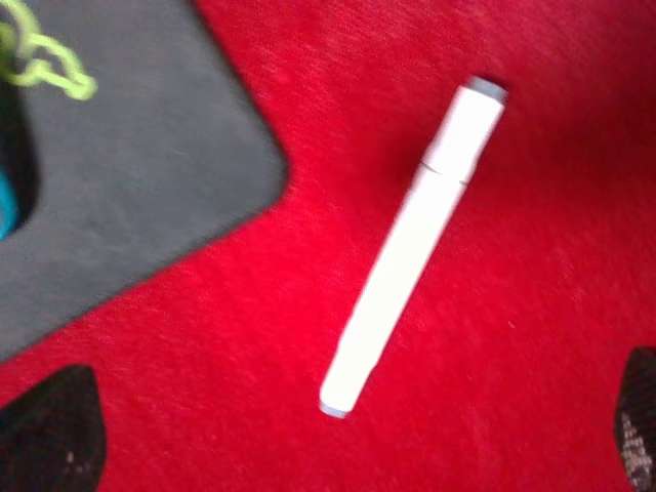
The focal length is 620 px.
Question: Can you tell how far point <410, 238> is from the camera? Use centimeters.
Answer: Approximately 24.6 cm

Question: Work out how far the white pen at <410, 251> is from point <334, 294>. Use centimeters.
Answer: Approximately 4.1 cm

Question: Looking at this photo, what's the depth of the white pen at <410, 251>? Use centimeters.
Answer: Approximately 24.8 cm

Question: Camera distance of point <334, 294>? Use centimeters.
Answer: Approximately 26.9 cm

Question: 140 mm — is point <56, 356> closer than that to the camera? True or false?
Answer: False

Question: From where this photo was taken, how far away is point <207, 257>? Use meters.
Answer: Approximately 0.262 m

